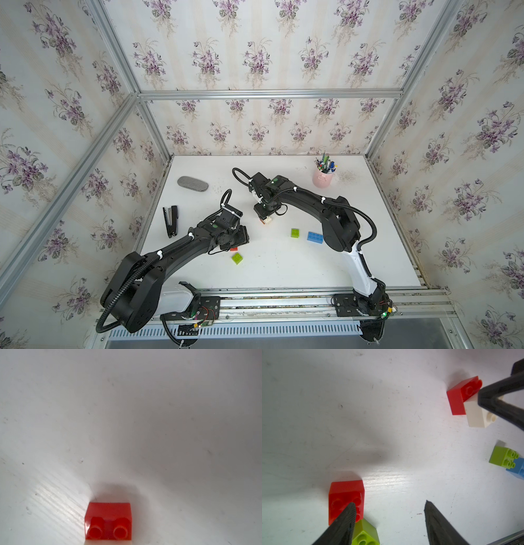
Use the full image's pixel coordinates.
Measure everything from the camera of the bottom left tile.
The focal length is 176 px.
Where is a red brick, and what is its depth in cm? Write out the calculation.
Pixel: (108, 520)
Opposite edges: (84, 520), (131, 521)
Size in pixels = √((131 − 84)² + (521 − 520)²) = 47 px
Actual size ≈ 3.1 cm
Depth = focal length × actual size / size in pixels = 176 × 3.1 / 47 = 11.6 cm
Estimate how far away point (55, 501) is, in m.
0.130
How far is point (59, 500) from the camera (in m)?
0.130
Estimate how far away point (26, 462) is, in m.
0.122
